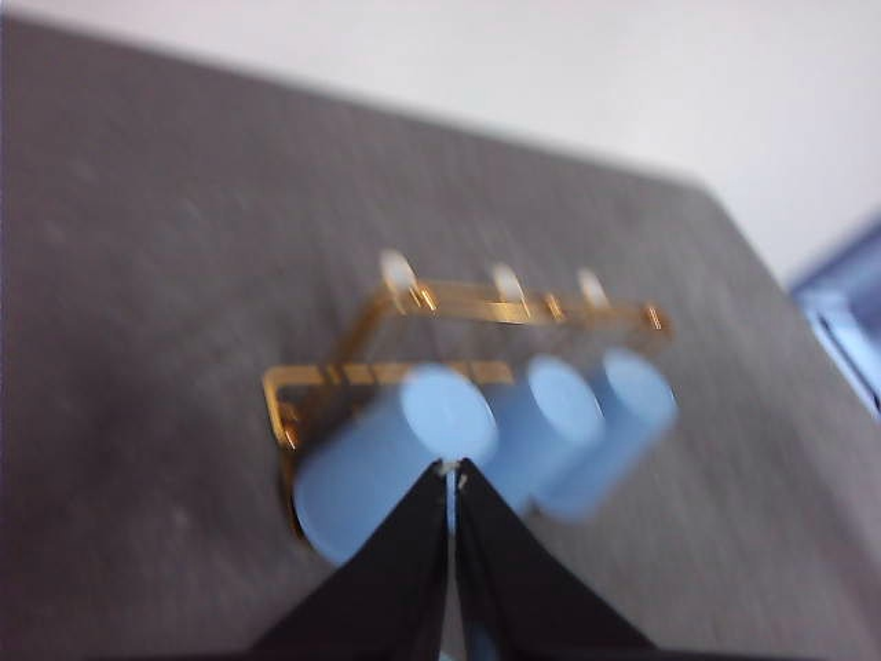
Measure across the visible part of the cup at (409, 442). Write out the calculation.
Actual size ~ 12.7 cm
Endpoints: (300, 521), (480, 393)
Size in pixels = sqrt((480 - 300)**2 + (521 - 393)**2) = 221 px
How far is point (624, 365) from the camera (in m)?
0.426
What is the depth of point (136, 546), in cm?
35.4
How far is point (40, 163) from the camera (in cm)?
47.5
